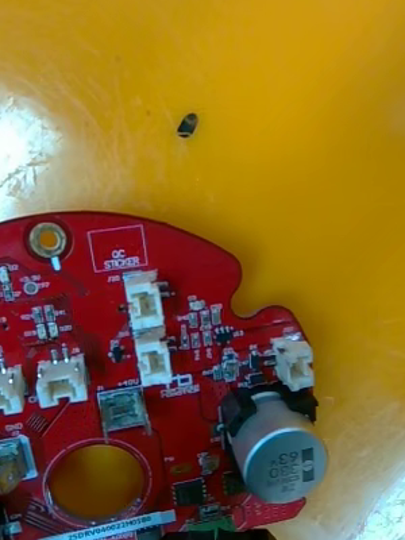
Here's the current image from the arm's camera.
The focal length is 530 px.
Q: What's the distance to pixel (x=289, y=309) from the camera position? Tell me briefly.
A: Somewhere near 0.108 m.
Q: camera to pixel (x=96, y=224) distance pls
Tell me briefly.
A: Roughly 0.090 m.
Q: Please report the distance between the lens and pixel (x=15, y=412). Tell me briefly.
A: Close to 0.092 m.
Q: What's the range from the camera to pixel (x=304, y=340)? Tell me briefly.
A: 0.100 m, roughly.
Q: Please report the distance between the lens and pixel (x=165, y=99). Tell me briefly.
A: Maybe 0.102 m.
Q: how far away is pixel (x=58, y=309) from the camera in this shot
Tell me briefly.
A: It's roughly 0.092 m from the lens.
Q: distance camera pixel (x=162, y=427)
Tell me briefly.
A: Its depth is about 0.100 m.
